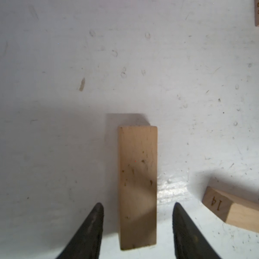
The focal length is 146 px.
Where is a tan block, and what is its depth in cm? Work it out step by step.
Position in the image: (137, 170)
Endpoints: (137, 125), (137, 248)
Apparent size = 248 − 125 = 123 px
True size ≈ 7.6 cm
Distance from the camera = focal length × true size ÷ apparent size = 146 × 7.6 ÷ 123 = 9.0 cm
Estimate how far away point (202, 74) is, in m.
0.113
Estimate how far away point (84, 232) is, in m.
0.070
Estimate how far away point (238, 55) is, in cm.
11.9
